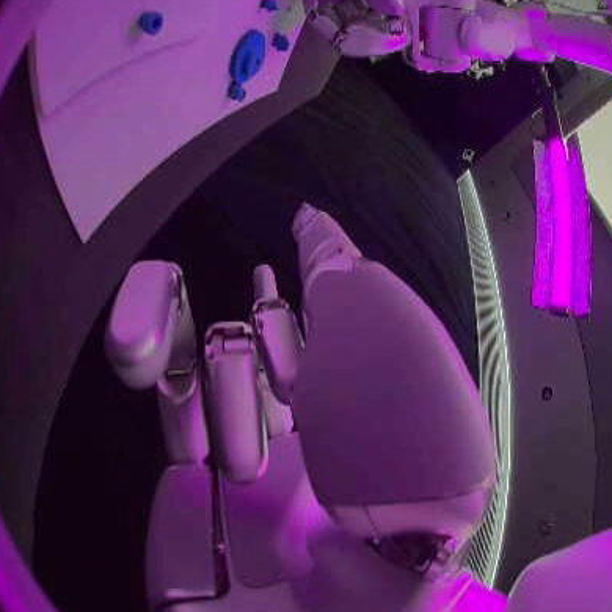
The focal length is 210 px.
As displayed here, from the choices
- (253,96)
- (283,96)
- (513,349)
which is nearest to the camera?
(253,96)

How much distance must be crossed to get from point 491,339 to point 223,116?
1839 mm

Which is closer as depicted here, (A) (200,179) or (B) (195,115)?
(B) (195,115)

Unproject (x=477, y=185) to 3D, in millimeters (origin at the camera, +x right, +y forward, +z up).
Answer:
(2131, 1941, 1231)

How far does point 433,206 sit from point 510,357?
1.164 metres

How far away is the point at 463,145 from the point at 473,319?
2156mm

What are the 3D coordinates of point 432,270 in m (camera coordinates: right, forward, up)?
(0.823, 1.223, 0.188)

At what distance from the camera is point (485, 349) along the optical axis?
1.218m

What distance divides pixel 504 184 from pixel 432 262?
1.611 m

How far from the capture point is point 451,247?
4.861ft

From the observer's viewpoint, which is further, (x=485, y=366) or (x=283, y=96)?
(x=485, y=366)

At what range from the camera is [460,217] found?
186.6cm

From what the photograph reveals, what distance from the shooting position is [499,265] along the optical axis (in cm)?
135.5

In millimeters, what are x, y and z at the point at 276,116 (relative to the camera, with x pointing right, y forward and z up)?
(-80, 451, 378)

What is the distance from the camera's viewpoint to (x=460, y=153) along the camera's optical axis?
2147 mm

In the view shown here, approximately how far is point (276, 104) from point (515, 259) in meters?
2.014

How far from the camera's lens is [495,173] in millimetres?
1713

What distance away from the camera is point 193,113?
19.6cm

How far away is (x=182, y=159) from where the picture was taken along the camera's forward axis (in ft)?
0.777

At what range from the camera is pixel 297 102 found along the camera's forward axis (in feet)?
1.673

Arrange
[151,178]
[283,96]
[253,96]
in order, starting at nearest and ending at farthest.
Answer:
[151,178] → [253,96] → [283,96]

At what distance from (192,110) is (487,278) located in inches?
83.82
